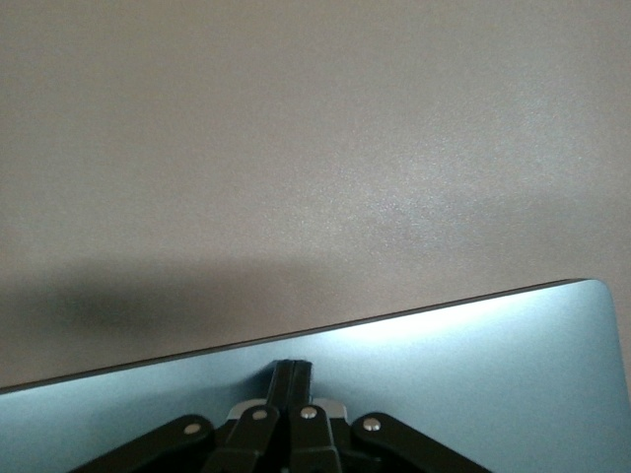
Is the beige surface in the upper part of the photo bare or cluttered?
Bare.
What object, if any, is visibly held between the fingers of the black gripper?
No held object is visible.
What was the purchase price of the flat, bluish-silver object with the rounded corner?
The purchase price cannot be determined from the photo.
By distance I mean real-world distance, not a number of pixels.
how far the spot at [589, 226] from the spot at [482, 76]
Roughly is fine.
Approximately 0.09 meters.
